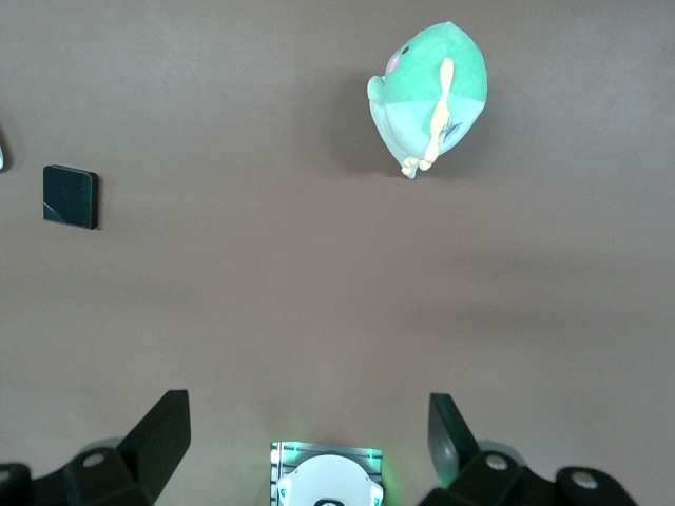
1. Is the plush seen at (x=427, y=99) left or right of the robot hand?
Right, as far as I can tell.
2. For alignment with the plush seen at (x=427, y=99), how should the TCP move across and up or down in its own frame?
Go 9.5 cm right and 17.9 cm up.
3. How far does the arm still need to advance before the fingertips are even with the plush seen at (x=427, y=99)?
Approx. 23.8 cm.
